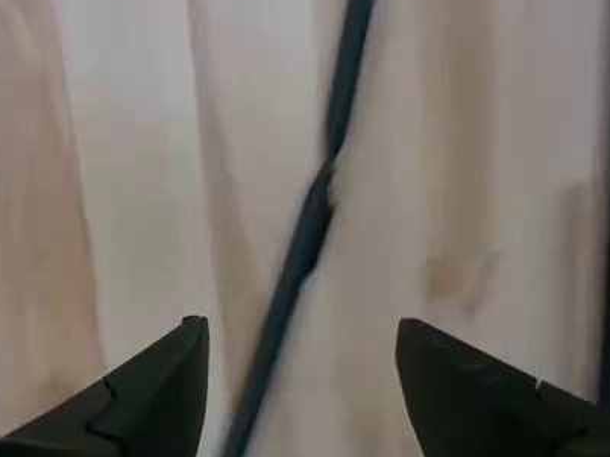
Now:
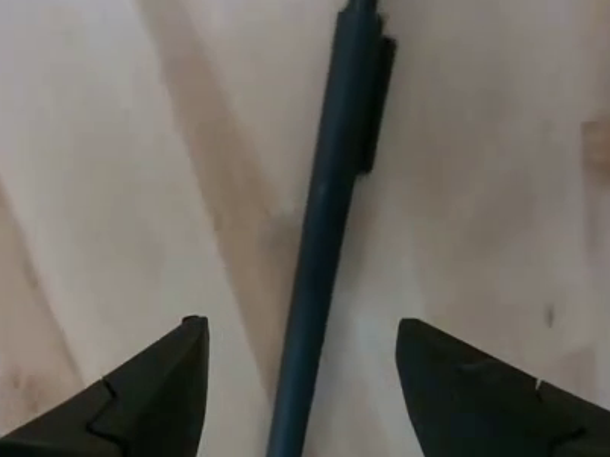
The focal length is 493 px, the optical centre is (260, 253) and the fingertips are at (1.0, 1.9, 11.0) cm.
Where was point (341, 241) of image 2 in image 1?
[292, 313]
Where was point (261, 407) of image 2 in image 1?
[225, 417]
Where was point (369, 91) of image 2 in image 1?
[319, 229]
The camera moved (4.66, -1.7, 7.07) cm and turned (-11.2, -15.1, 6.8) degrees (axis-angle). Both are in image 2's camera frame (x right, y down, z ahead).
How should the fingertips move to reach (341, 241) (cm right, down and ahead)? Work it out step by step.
In image 1: (292, 313)
Lens distortion: small
Corrected for the turn = (292, 313) rotated by (11.2, 15.1, -6.8) degrees = (429, 204)
Shift in x = 429 - 341 = 88 px
Pixels from centre = 429 - 260 = 169 px
Depth = (focal length × move right - pixels from centre × move ahead) / shift = (493 × 4.66 - 169 × 7.07) / 88 = (2297.38 - 1194.83) / 88 = 1102.55 / 88 = 12.5 cm
Right of the camera = (x - centre x) × depth / focal length = (341 - 260) × 12.5 / 493 = 2.1 cm
Down from the camera = (y - centre y) × depth / focal length = (241 - 253) × 12.5 / 493 = -0.3 cm
From the fingertips = (right, down, depth) - fingertips = (2.1, -0.3, 12.5) - (1.0, 1.9, 11.0) = (1.1, -2.2, 1.5) cm
Is that point where the fingertips would close? no
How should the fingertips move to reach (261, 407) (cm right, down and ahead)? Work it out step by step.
In image 1: (225, 417)
Lens distortion: small
Corrected for the turn = (225, 417) rotated by (11.2, 15.1, -6.8) degrees = (369, 312)
Shift in x = 369 - 261 = 108 px
Pixels from centre = 369 - 260 = 109 px
Depth = (focal length × move right - pixels from centre × move ahead) / shift = (493 × 4.66 - 109 × 7.07) / 108 = (2297.38 - 770.63) / 108 = 1526.75 / 108 = 14.1 cm
Right of the camera = (x - centre x) × depth / focal length = (261 - 260) × 14.1 / 493 = 0.0 cm
Down from the camera = (y - centre y) × depth / focal length = (407 - 253) × 14.1 / 493 = 4.4 cm
From the fingertips = (right, down, depth) - fingertips = (0.0, 4.4, 14.1) - (1.0, 1.9, 11.0) = (-1.0, 2.5, 3.1) cm
Is that point where the fingertips would close? no
